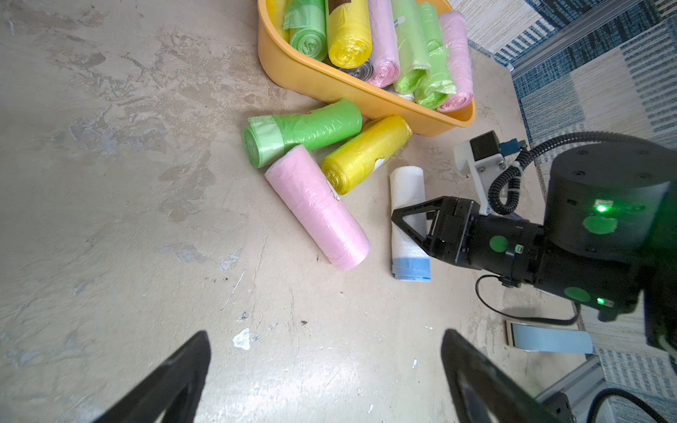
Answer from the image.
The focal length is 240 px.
true distance the spot at (534, 335) to the orange-yellow storage box @ (314, 78) (cm) = 48.4
depth reading for the spot at (321, 235) (cm) = 25.8
depth to the spot at (102, 385) (cm) = 17.4
the spot at (569, 196) camera range (cm) = 17.3
sensor-to-spot at (385, 300) distance (cm) = 30.6
